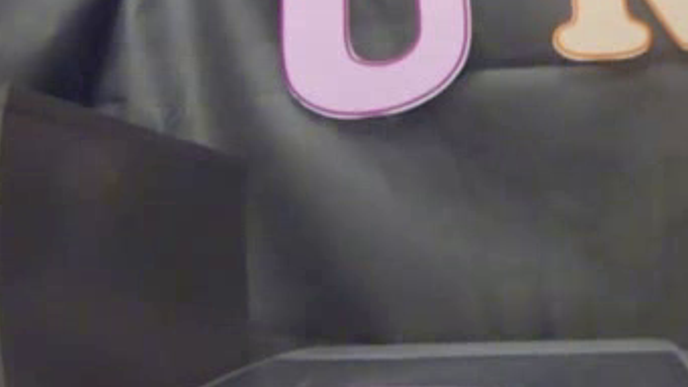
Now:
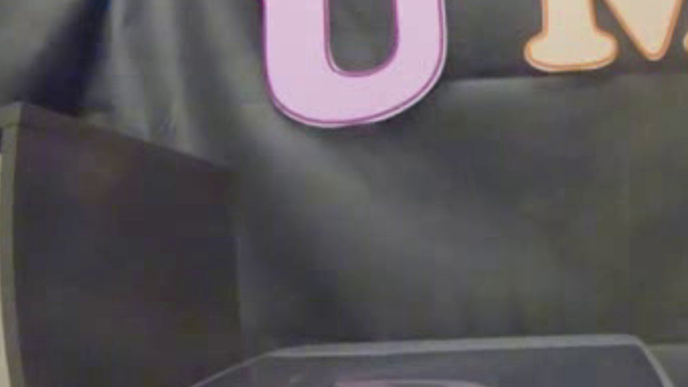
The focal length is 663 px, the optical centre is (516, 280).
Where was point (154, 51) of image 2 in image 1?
[169, 41]
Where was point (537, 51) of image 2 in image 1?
[566, 39]
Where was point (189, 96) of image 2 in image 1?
[204, 87]
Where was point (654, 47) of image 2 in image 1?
out of view
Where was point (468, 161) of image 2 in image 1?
[493, 154]
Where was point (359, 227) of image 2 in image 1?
[379, 224]
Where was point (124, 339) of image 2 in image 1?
[120, 339]
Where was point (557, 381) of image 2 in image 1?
out of view
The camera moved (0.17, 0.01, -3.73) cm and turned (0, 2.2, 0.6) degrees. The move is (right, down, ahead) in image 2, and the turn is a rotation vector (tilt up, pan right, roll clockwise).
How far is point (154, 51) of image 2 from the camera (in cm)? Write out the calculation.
Same point in image 1: (169, 41)
Lens distortion: too large to triangulate
Depth by eye ≈ 78.8 cm
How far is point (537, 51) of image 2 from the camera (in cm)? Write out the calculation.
Same point in image 1: (566, 39)
Lens distortion: too large to triangulate
Depth by eye ≈ 73.0 cm
